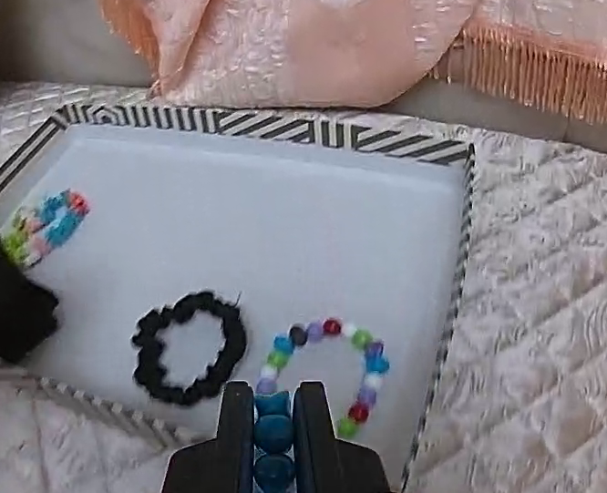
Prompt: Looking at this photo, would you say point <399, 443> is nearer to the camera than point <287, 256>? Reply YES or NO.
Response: YES

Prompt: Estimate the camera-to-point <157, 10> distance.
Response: The camera is 454 millimetres from point <157, 10>.

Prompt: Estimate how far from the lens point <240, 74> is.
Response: The camera is 445 millimetres from point <240, 74>.

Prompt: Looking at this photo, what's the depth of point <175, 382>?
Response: About 281 millimetres from the camera.

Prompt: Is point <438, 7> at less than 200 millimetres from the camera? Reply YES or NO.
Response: NO

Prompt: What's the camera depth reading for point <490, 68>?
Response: It's 377 millimetres away.

